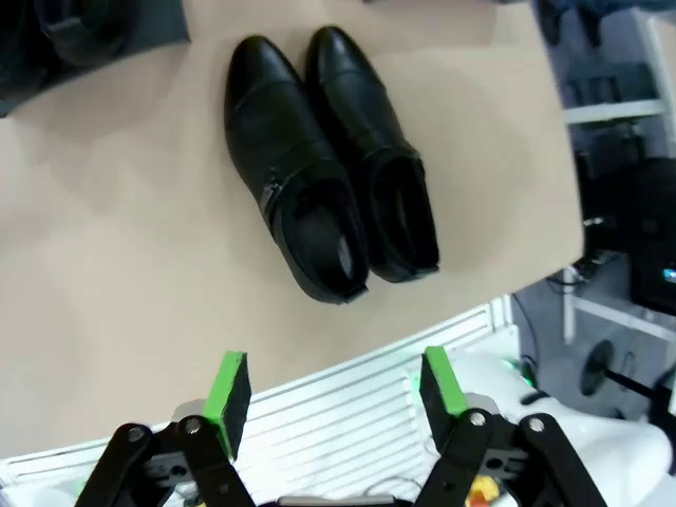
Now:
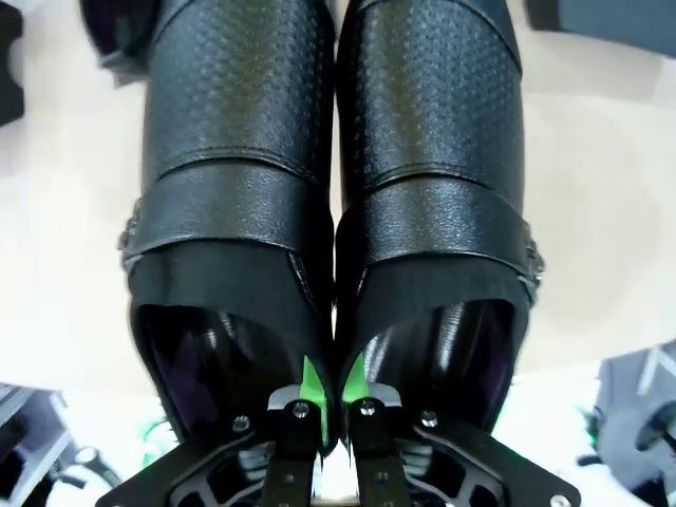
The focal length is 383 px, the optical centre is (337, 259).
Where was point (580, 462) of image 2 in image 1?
[524, 401]
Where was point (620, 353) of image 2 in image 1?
[526, 283]
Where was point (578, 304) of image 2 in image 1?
[467, 243]
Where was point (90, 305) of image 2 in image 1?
out of view
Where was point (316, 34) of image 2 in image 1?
moved
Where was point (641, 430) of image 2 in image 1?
[581, 376]
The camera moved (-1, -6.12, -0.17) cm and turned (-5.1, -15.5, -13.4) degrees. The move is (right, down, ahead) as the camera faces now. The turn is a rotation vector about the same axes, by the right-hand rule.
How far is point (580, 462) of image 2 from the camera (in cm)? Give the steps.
Match in image 1: (524, 401)
Lens distortion: too large to triangulate
Depth ≈ 43.3 cm
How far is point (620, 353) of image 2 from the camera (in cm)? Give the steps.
Match in image 1: (526, 283)
Lens distortion: too large to triangulate
Depth ≈ 42.1 cm
